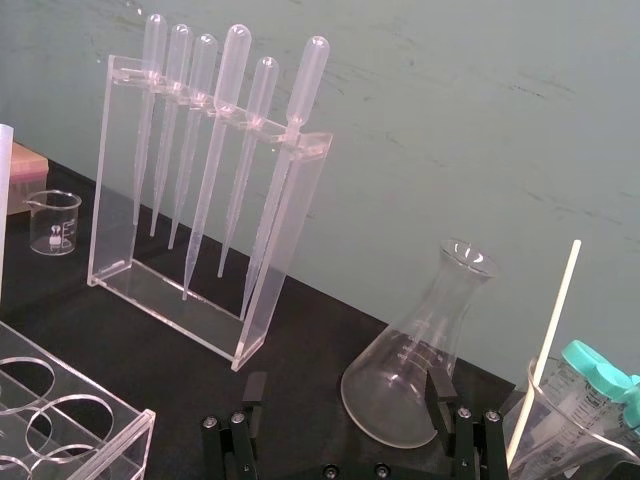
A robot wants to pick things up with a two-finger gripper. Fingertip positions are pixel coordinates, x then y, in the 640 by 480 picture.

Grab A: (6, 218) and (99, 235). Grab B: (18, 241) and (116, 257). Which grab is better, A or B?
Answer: A

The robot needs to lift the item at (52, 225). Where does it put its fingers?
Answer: [[10, 226], [92, 229]]

